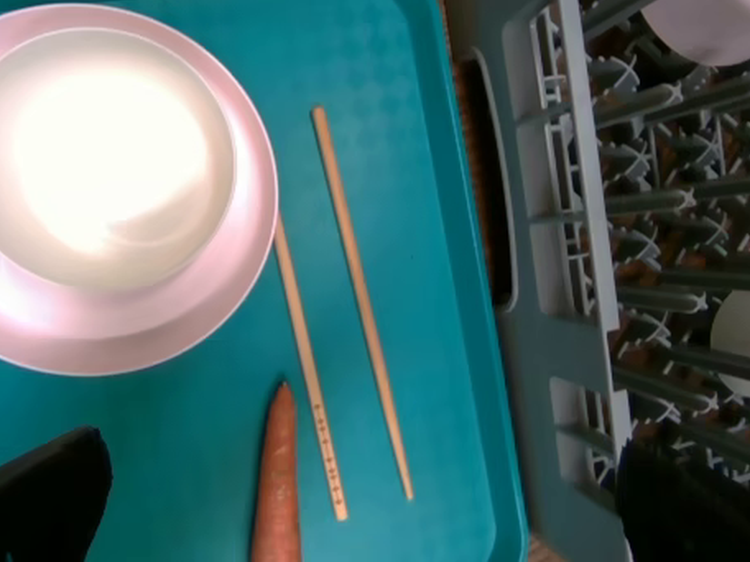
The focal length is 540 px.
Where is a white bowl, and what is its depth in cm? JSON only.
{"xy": [94, 150], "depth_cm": 28.2}
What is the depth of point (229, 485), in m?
0.30
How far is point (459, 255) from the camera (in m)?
0.33
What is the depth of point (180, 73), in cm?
28.3
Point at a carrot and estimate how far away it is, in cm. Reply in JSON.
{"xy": [277, 531], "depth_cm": 29.0}
